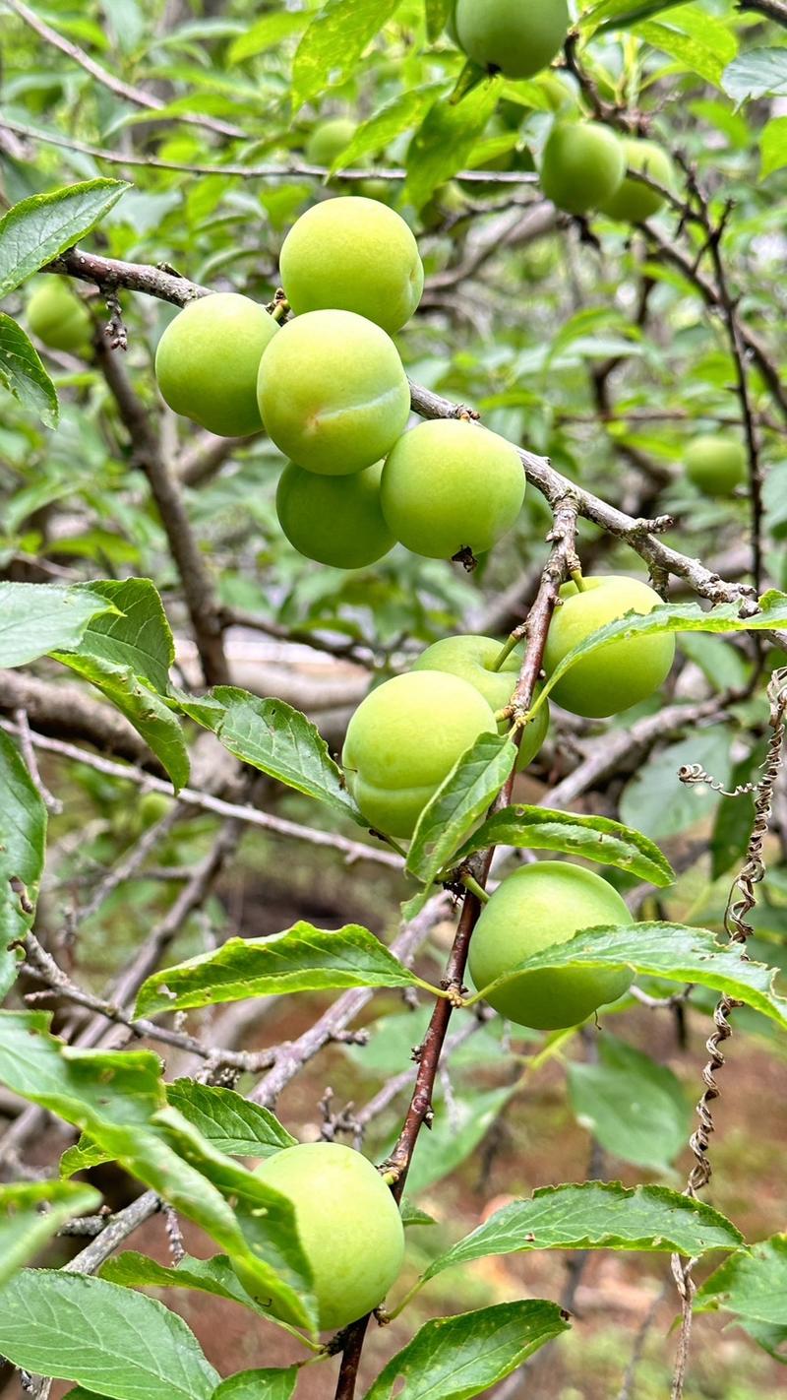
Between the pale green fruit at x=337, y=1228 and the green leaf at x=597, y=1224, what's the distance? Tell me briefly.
I get 0.059 m.

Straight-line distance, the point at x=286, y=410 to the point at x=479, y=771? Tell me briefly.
roughly 0.094 m

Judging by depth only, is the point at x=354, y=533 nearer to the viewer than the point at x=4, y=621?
No.

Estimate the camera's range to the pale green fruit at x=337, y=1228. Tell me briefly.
That's 0.285 m.

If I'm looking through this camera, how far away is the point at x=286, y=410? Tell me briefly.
The point at x=286, y=410 sits about 0.346 m away.

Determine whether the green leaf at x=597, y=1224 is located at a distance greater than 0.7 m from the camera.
No.

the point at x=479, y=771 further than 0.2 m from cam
Yes.

